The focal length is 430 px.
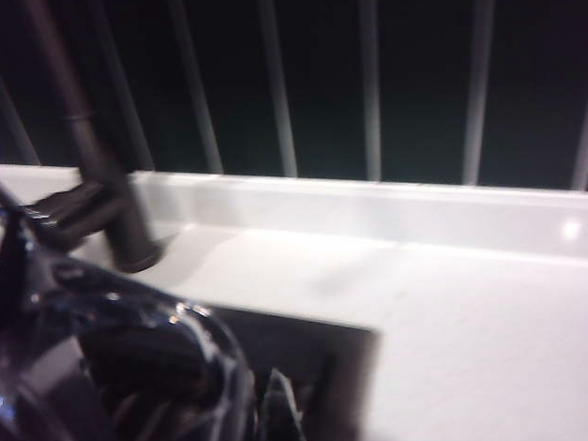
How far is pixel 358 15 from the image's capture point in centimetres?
31.3

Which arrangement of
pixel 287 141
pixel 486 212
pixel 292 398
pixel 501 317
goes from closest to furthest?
1. pixel 292 398
2. pixel 501 317
3. pixel 486 212
4. pixel 287 141

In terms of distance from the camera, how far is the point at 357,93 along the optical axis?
340 millimetres

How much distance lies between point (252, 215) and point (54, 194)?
16.9 cm

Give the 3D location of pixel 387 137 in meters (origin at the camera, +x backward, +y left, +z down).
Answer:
(-0.350, -0.077, -0.068)

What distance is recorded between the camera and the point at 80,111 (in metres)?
0.33

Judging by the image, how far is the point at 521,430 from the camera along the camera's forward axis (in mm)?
230

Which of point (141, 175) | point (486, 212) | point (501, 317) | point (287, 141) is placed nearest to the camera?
point (501, 317)

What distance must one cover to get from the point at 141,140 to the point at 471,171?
0.31 metres

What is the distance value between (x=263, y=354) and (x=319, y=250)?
0.13m

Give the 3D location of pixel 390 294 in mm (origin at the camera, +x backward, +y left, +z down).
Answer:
(-333, -76, 58)

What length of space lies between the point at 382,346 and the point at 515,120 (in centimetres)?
19.2

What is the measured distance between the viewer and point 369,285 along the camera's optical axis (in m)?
0.34

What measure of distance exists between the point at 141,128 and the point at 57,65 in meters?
0.11

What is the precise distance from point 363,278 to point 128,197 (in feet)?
0.70

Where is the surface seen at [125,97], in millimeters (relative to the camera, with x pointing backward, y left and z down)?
(-403, 158, -115)

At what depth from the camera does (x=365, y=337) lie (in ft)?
0.97

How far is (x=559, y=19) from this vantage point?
277mm

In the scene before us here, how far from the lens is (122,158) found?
0.37 meters

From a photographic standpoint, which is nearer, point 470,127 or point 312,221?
point 470,127

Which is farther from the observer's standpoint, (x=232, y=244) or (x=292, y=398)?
(x=232, y=244)

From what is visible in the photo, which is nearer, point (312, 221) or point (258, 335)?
point (258, 335)

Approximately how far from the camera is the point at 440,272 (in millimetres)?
348
